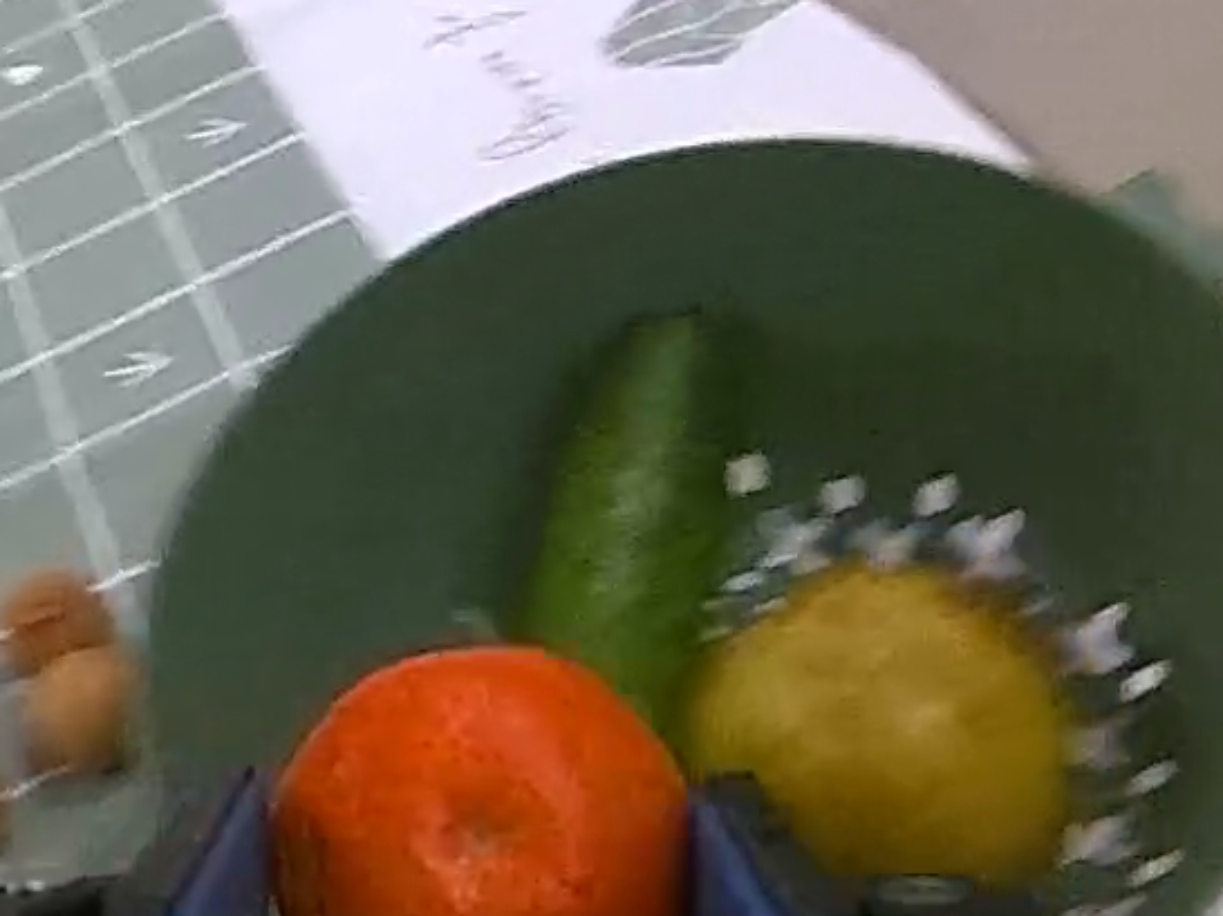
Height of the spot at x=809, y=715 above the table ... 5.8 centimetres.
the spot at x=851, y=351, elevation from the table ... 3.9 centimetres.
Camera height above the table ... 28.3 centimetres.
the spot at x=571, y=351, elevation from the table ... 4.9 centimetres.
